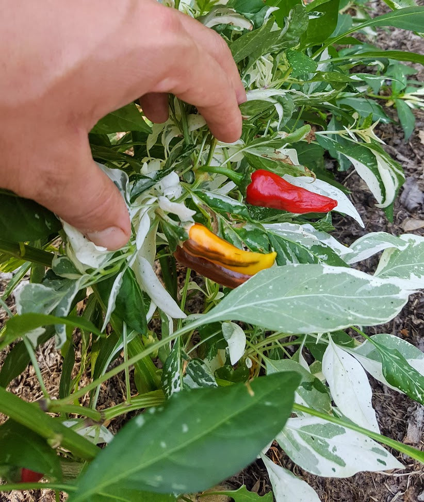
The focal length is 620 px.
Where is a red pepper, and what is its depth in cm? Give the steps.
Position in the image: (285, 195)
Edges: (248, 185), (333, 208)
Size in pixels = √((333 − 248)² + (208 − 185)²) = 88 px
Actual size ≈ 4.9 cm
Distance = focal length × actual size / size in pixels = 620 × 4.9 / 88 = 34.5 cm
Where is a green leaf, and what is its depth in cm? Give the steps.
Position in the image: (193, 439)
Edges: (69, 499), (293, 394)
Size in pixels = √((293 − 69)² + (499 − 394)²) = 247 px
Actual size ≈ 9.1 cm
Distance = focal length × actual size / size in pixels = 620 × 9.1 / 247 = 22.8 cm
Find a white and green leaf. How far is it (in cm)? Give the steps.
Position in the image: (332, 448)
Edges: (277, 435), (402, 467)
Size in pixels = √((402 − 277)² + (467 − 435)²) = 129 px
Actual size ≈ 6.7 cm
Distance = focal length × actual size / size in pixels = 620 × 6.7 / 129 = 32.2 cm
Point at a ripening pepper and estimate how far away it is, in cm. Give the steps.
Position in the image: (220, 258)
Edges: (177, 248), (268, 267)
Size in pixels = √((268 − 177)² + (267 − 248)²) = 93 px
Actual size ≈ 4.6 cm
Distance = focal length × actual size / size in pixels = 620 × 4.6 / 93 = 30.7 cm
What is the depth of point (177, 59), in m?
0.259
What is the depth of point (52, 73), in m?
0.237
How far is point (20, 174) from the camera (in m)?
0.251
